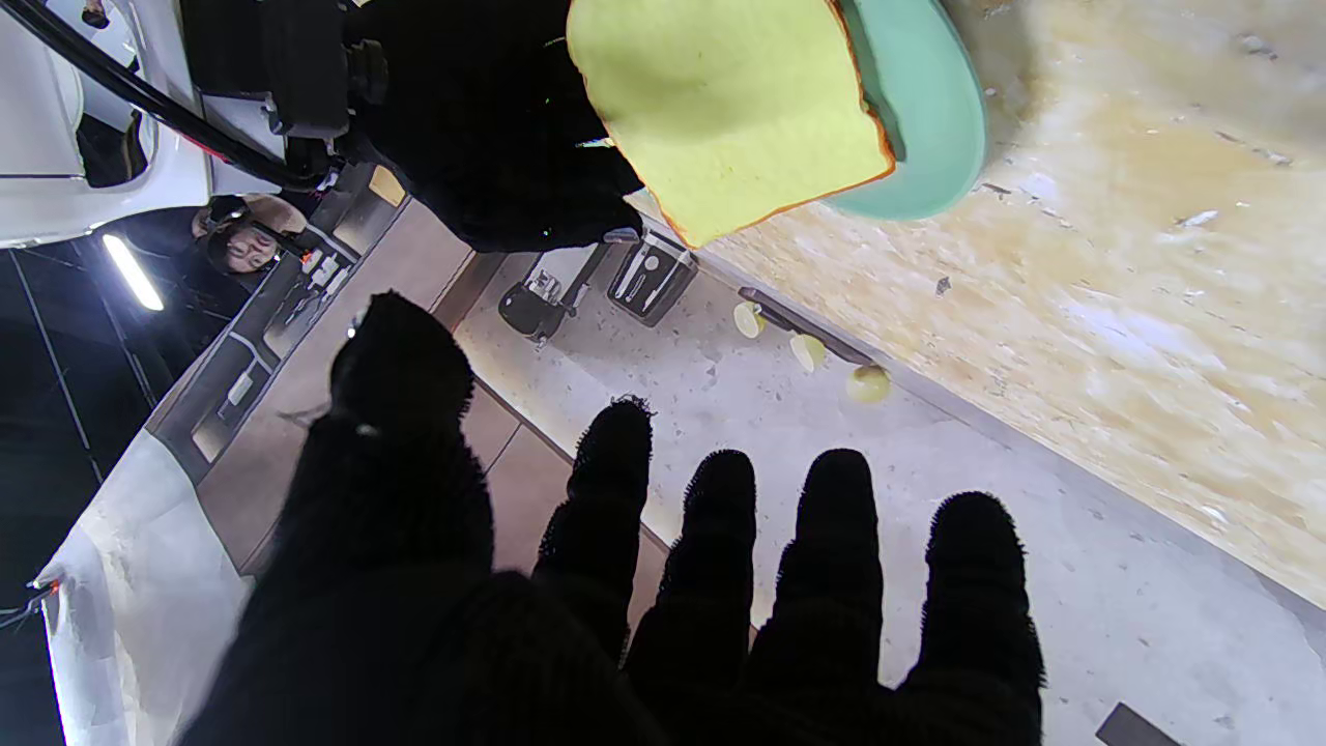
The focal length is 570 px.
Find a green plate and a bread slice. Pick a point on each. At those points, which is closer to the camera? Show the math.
Green plate: at (918, 76), depth ≈ 18.8 cm
Bread slice: at (743, 125), depth ≈ 23.3 cm
Depths: 18.8 < 23.3
Closer: green plate
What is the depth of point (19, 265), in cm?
293.7
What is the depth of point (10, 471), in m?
2.31
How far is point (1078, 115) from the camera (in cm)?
17.7
